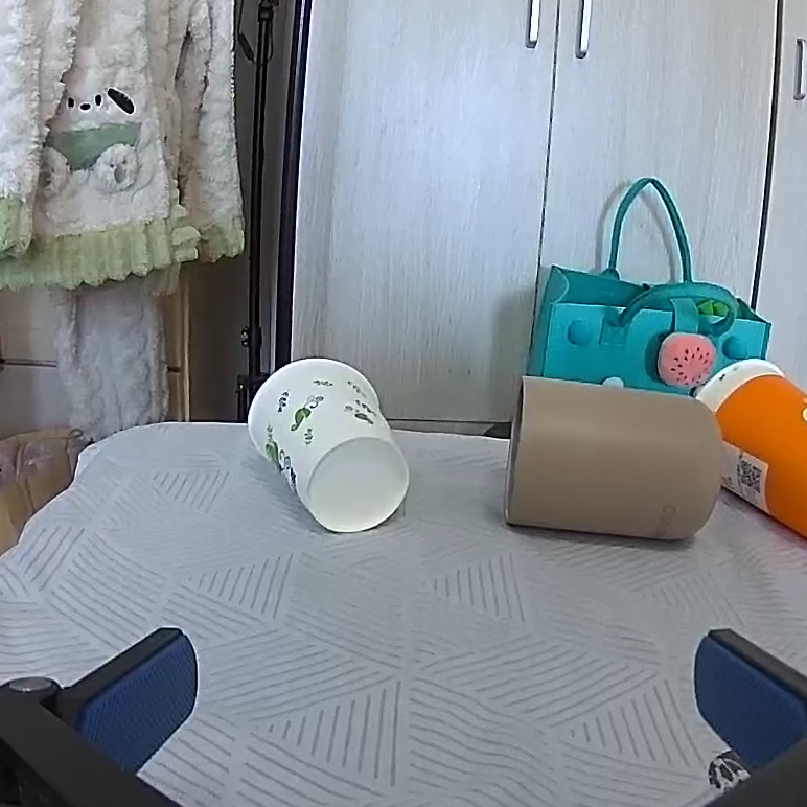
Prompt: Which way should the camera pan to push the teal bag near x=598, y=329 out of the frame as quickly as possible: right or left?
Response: left

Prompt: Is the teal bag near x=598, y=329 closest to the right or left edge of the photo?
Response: right

